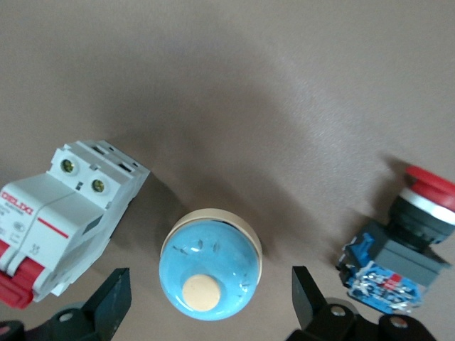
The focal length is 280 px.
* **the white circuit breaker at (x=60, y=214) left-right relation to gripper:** left
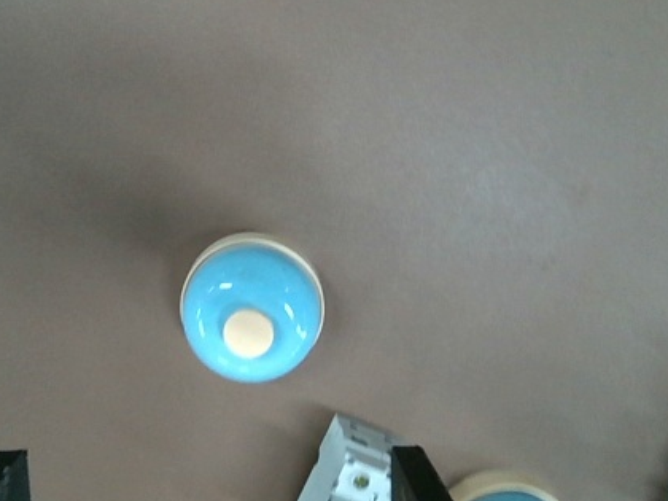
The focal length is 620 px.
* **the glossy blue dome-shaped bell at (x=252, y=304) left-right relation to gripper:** right
